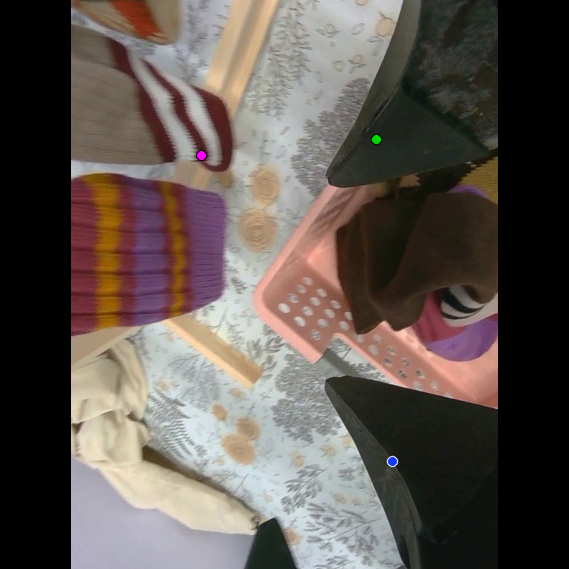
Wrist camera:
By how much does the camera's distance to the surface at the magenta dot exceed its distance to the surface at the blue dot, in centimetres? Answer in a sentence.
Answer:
In this image, the surface at the magenta dot is behind the surface at the blue dot by roughly 10.5 centimeters.
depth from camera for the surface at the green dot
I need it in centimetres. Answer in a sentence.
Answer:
The distance between the camera and the surface at the green dot comes out to 10.0 centimeters.
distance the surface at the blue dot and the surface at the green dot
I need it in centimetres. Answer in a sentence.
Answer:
The vector from the surface at the blue dot to the surface at the green dot has a length of 7.8 centimeters.
